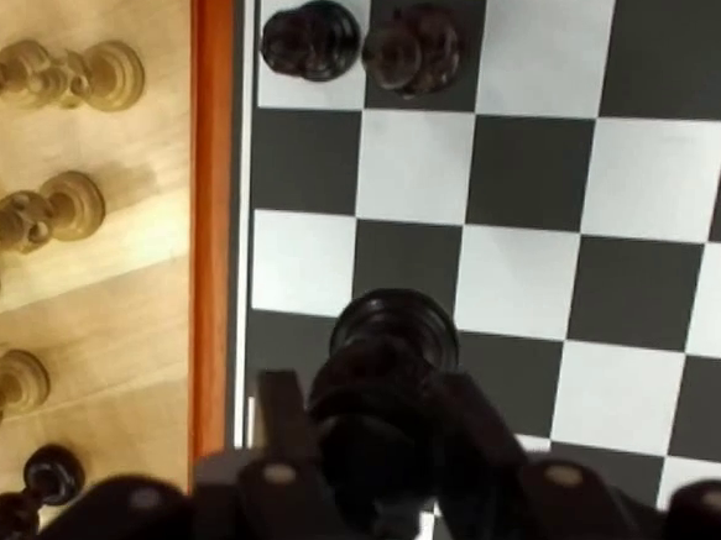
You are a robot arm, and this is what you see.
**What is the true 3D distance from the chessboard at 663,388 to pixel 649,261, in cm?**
4.8

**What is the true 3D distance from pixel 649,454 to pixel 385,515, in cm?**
22.5

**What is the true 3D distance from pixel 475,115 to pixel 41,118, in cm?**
18.4

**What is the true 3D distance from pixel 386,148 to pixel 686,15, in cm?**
10.4

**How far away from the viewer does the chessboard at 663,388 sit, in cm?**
35.0

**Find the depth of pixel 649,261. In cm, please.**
34.1

